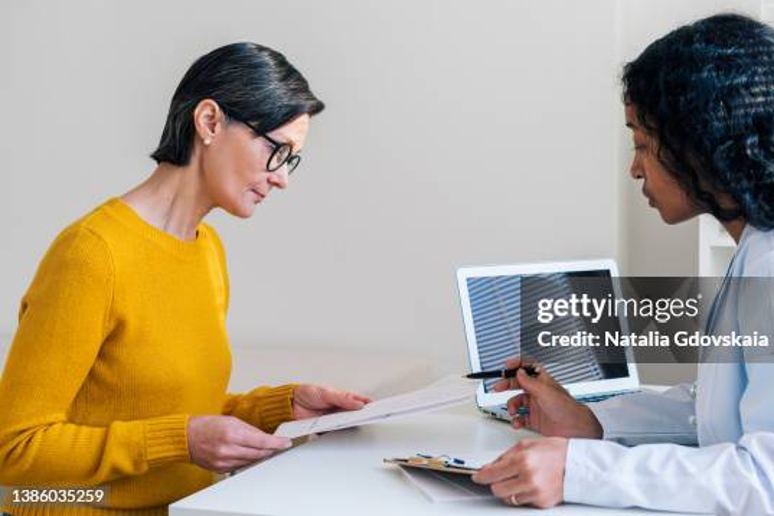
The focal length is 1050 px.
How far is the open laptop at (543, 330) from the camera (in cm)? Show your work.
Edges: (466, 347), (625, 320)
Real span ≈ 29.4 cm
Apparent span = √((625 - 466)² + (347 - 320)²) = 161 px
Depth = focal length × real span / apparent span = 1050 × 29.4 / 161 = 191.7 cm
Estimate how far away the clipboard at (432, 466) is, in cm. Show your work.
Edges: (383, 459), (477, 472)
Real span ≈ 11.9 cm
Apparent span = √((477 - 383)² + (472 - 459)²) = 95 px
Depth = focal length × real span / apparent span = 1050 × 11.9 / 95 = 131.5 cm
